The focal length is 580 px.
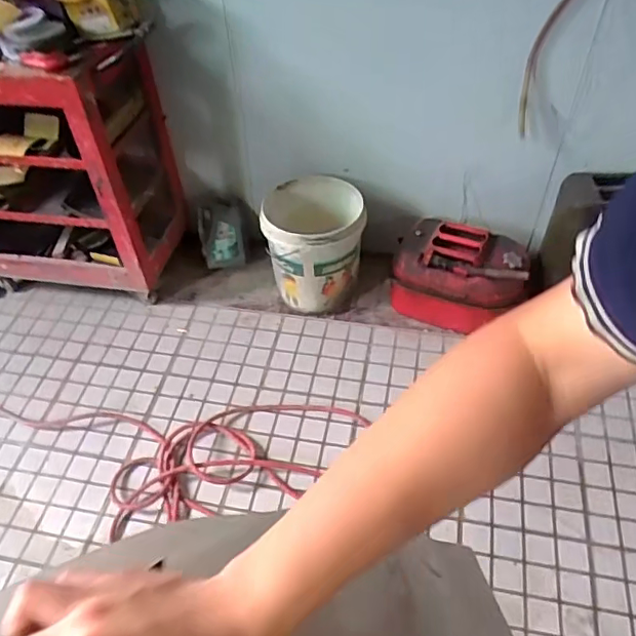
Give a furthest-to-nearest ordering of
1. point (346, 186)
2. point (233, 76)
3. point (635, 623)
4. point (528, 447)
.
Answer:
point (346, 186), point (233, 76), point (635, 623), point (528, 447)

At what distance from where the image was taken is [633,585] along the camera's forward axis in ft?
4.57

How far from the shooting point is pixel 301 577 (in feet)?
1.09

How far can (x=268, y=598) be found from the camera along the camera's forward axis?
32.4 centimetres

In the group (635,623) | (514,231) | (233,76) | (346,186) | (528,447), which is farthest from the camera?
(514,231)

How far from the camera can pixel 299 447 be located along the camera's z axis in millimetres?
1660

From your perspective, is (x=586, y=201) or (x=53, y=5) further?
(x=586, y=201)

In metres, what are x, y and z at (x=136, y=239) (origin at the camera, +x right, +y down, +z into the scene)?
(-0.589, -0.255, 1.874)

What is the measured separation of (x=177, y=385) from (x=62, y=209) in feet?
2.21

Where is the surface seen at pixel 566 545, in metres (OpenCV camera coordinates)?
(0.626, 0.572, 1.449)

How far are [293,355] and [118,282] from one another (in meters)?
0.68

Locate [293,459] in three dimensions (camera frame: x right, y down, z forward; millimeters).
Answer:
(-69, 402, 1642)

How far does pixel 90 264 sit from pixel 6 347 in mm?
414

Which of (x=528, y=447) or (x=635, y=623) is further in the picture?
(x=635, y=623)

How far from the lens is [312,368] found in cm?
186.5

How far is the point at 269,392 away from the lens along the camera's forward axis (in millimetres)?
1809

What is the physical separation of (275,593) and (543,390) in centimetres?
20.1

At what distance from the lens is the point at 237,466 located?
1593 mm

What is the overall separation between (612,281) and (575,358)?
2.46 inches

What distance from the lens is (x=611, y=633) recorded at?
4.306 ft

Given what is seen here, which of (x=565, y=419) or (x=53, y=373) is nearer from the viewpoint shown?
(x=565, y=419)

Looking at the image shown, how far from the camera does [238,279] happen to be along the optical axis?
216.0 cm

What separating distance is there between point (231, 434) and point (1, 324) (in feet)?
3.44
